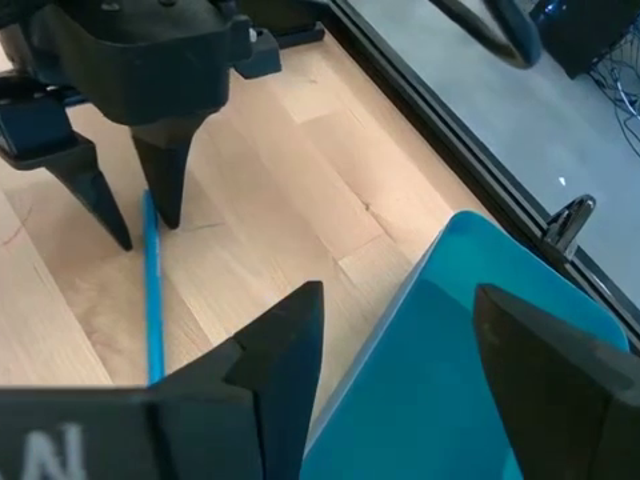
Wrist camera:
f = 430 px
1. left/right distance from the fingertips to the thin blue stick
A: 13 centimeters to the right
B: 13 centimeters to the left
B
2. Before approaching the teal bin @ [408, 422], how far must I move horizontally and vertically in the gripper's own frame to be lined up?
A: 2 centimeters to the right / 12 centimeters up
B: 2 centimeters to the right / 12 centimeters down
B
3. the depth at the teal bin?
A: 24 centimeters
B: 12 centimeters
A
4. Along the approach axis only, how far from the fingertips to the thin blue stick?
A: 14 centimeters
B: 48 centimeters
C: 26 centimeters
A
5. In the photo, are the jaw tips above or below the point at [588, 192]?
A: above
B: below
B
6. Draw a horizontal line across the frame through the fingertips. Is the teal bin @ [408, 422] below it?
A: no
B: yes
B
